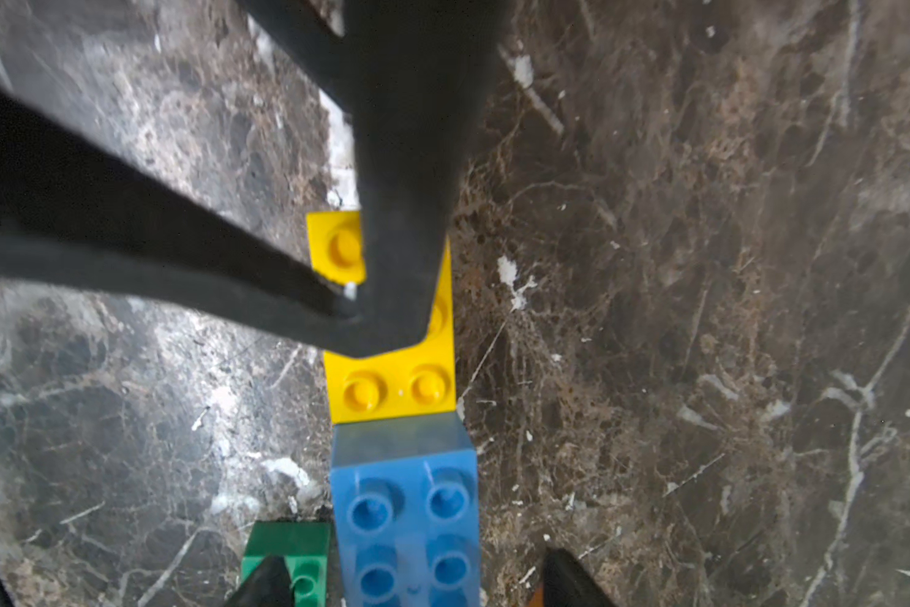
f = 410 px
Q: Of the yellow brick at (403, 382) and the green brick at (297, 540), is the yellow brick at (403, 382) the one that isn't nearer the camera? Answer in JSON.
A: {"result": "no"}
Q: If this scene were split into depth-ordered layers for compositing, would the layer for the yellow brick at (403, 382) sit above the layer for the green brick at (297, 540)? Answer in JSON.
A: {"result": "yes"}
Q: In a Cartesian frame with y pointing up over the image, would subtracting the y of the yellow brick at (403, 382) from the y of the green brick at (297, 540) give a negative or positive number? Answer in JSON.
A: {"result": "negative"}
